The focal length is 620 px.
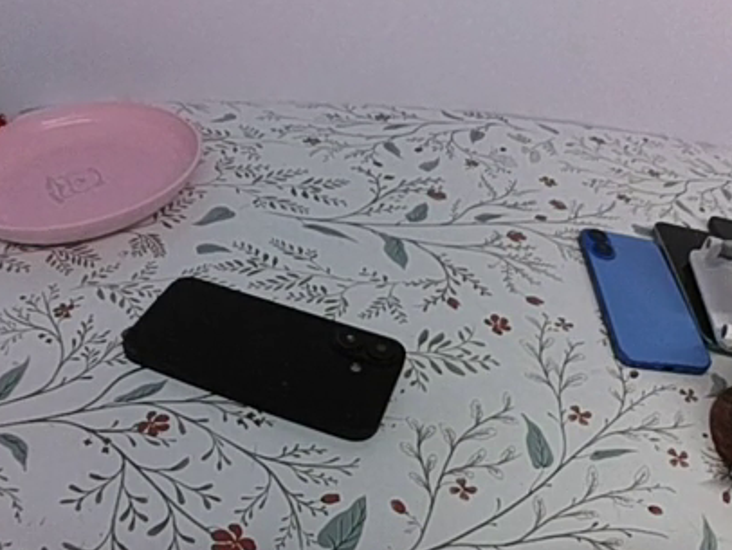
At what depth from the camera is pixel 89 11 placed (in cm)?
51.1

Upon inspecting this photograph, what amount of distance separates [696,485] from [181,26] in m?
0.56

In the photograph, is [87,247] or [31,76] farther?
[31,76]

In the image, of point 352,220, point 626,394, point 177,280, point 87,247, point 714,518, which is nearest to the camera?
point 714,518

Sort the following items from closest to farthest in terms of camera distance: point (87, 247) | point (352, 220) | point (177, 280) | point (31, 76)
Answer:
point (177, 280), point (87, 247), point (352, 220), point (31, 76)

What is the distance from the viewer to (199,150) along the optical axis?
444 millimetres

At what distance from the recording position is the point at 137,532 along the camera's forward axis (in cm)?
23.9

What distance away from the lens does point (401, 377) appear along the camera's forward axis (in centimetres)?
32.9

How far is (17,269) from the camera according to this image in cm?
36.3

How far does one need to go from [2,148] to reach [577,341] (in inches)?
18.28

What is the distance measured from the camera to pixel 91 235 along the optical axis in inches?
15.19

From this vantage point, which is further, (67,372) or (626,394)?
(626,394)

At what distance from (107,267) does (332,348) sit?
162mm

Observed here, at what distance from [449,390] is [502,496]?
0.07 m

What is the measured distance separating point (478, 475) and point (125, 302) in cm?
22.5

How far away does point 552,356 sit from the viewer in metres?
0.35

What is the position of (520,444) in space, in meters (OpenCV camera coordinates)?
(0.078, 0.087, 0.299)

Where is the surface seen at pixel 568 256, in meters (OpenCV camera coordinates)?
(0.150, -0.014, 0.440)

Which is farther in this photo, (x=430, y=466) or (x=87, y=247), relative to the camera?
(x=87, y=247)

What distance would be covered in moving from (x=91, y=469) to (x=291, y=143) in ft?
1.13

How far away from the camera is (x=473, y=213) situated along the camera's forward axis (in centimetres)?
47.0

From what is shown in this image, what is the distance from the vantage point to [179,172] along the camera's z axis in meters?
0.44

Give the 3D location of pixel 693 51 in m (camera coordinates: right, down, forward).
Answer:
(0.373, -0.266, 0.612)
